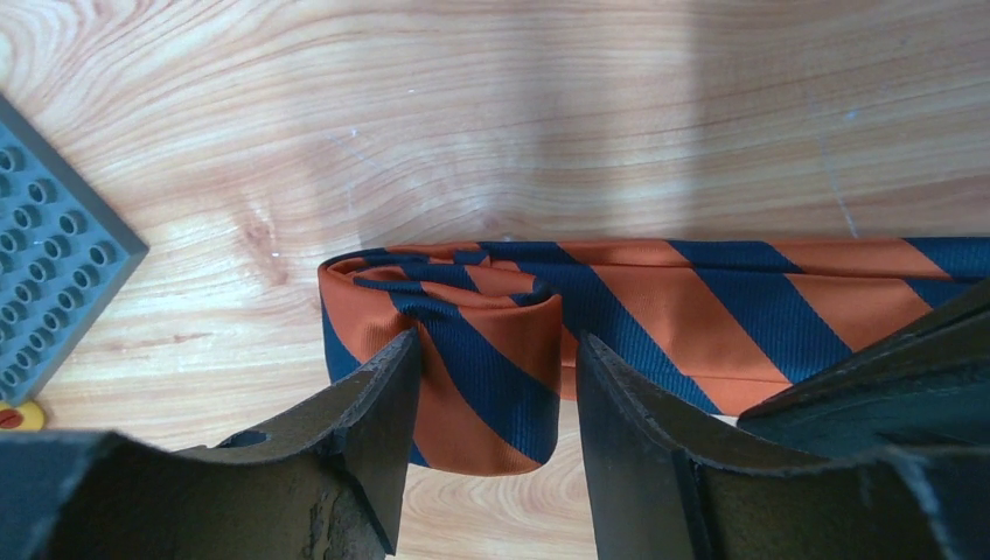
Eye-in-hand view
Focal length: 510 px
left or right of the gripper, the grey baseplate near 47,268?

That's left.

How much further along its pointing direction must the tool tip go to reach the level of the grey baseplate near 47,268?

Estimated 5.4 cm.

